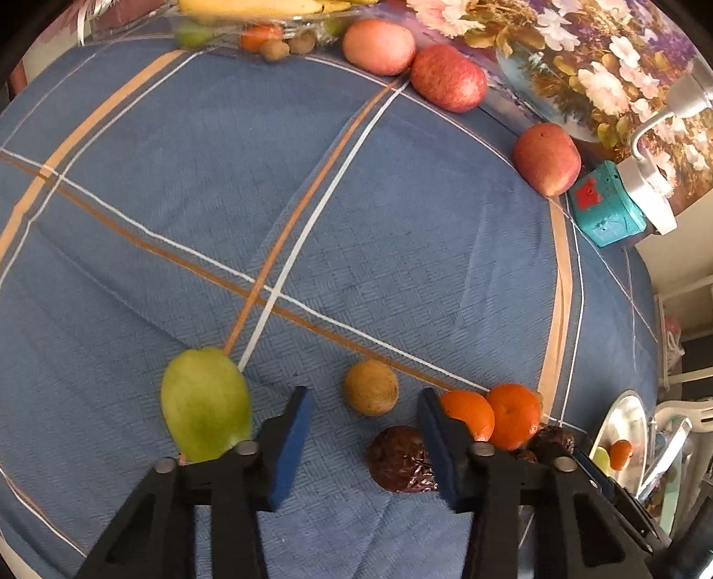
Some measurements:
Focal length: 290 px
Tell me: the brown fruit located at [370, 386] or the surface at [402, 87], which is nearer the camera? Reply in plain English.
In this photo, of the brown fruit located at [370, 386] and the surface at [402, 87], the one closer to the camera is the brown fruit located at [370, 386].

Please report the distance between the lens and the surface at [220, 248]. Reply in plain English.
The range from the camera to the surface at [220, 248] is 5.3 inches.

What's the range from the camera to the surface at [446, 210]? Reply in plain English.
From the lens, the surface at [446, 210] is about 7.2 inches away.

Determine whether the surface at [269, 173] is positioned at a distance of less than 9 inches from the camera.
Yes.

